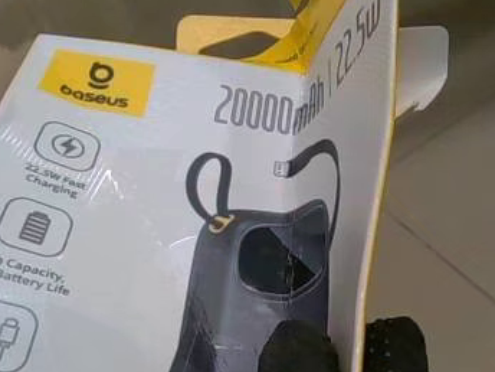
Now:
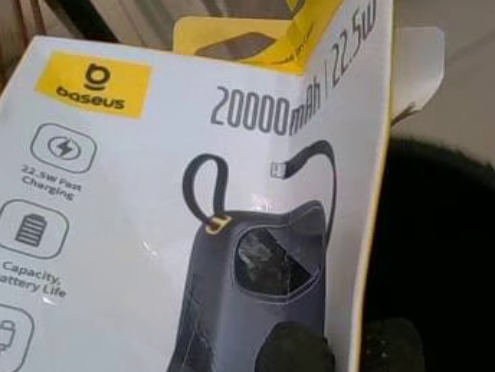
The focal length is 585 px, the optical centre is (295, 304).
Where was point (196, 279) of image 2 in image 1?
moved
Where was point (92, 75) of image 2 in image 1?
moved
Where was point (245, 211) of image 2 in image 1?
moved
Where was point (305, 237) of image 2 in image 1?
on the gripper
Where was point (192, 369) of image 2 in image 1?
moved
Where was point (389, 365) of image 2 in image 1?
on the gripper
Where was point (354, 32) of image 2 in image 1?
moved
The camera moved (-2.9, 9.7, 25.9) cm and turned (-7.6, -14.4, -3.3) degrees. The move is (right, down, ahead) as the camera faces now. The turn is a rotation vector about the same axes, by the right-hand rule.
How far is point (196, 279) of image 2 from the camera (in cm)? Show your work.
In image 1: it moved, so can't triangulate
Depth by eye ~ 12.7 cm
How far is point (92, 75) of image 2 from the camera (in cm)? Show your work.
In image 1: it moved, so can't triangulate
Depth by eye ~ 14.4 cm
